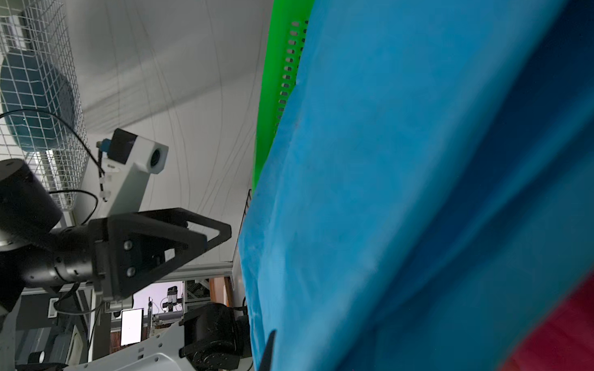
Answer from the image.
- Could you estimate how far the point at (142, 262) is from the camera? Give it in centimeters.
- about 20.5 centimeters
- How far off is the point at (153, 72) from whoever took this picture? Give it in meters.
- about 0.455 meters
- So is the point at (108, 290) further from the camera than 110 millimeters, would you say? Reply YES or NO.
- YES
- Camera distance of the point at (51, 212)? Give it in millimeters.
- about 227 millimeters
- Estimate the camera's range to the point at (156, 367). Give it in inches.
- about 13.9 inches
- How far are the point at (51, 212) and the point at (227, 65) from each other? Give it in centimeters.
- about 35.5 centimeters
